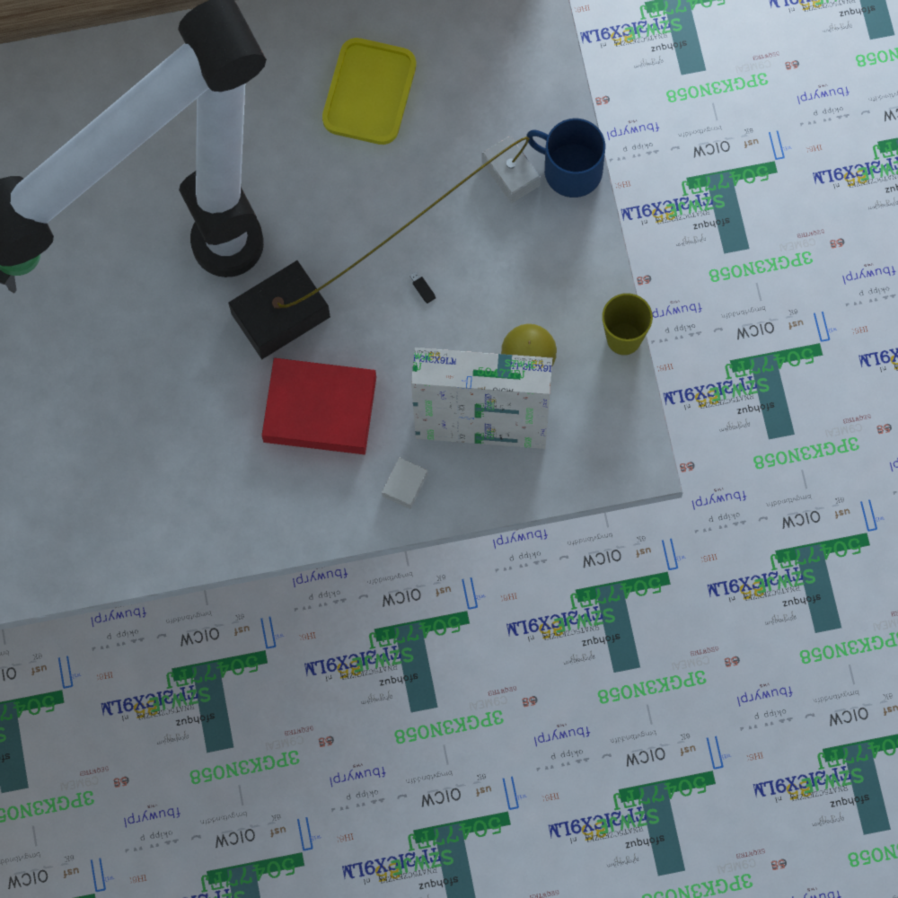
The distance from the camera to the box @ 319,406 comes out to 4.14 m.
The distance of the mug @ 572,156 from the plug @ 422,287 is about 0.32 m.
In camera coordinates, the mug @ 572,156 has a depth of 4.29 m.
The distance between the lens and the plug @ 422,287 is 4.23 m.
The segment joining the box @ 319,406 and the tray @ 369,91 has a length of 0.54 m.
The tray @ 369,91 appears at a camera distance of 4.33 m.
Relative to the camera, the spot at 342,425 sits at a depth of 4.14 m.
